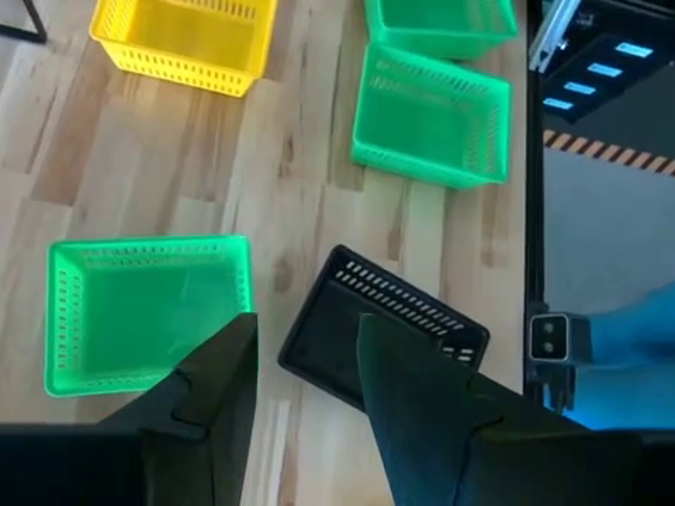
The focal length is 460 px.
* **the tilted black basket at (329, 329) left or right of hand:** Right.
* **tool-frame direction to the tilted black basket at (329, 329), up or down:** Down.
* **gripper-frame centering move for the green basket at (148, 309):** Left 12.1 cm, down 12.2 cm.
